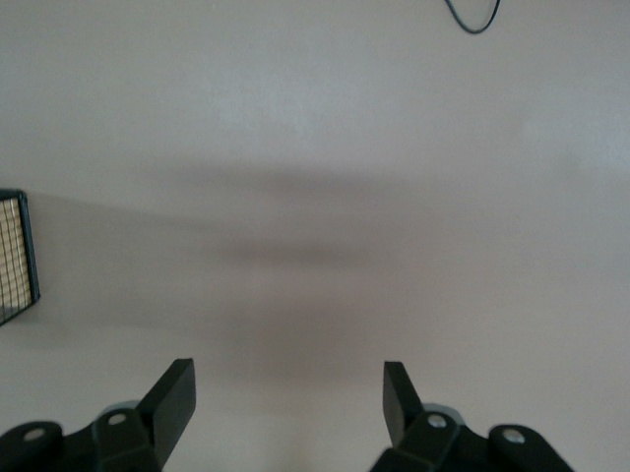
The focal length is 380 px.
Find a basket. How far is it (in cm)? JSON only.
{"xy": [15, 257], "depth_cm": 49.3}
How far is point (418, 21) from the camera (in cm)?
47.8
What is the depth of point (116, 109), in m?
0.479
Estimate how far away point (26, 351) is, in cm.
55.3
